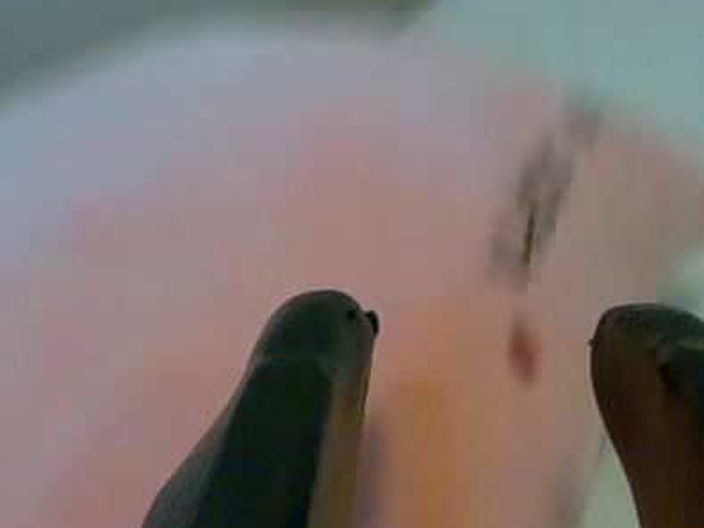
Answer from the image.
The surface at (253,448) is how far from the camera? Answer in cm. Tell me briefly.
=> It's 7cm away.
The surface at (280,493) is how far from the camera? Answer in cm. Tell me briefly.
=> It's 6cm away.
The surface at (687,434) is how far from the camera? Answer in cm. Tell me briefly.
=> It's 7cm away.
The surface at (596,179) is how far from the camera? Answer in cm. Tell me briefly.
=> It's 23cm away.
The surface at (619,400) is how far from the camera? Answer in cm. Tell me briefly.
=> It's 9cm away.
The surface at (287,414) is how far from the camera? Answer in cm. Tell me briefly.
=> It's 7cm away.
